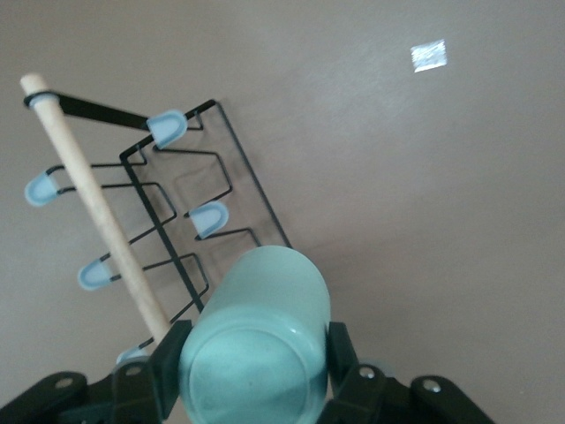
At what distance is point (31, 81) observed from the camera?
20.4cm

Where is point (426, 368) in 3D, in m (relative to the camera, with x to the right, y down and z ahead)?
(0.155, 0.169, 0.370)

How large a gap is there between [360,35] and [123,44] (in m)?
0.261

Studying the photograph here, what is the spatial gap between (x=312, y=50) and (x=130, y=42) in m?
0.205

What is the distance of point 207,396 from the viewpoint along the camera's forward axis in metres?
0.125

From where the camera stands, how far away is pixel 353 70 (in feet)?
1.126

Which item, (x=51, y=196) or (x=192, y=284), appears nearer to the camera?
(x=51, y=196)

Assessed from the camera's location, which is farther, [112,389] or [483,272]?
[483,272]

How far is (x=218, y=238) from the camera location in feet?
1.281

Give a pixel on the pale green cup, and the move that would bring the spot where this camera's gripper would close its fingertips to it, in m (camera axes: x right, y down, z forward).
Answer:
[257,349], offset (0.001, -0.011, -0.041)

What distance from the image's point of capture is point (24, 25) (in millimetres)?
398

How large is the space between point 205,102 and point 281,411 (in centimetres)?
32.4

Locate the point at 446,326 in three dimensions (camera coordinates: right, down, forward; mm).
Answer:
(172, 120, 361)

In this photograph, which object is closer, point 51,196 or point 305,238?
point 51,196

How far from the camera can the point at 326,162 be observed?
0.360m

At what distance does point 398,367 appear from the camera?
0.375 m

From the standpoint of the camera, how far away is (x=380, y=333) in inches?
14.69

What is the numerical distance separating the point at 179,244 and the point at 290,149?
0.170m
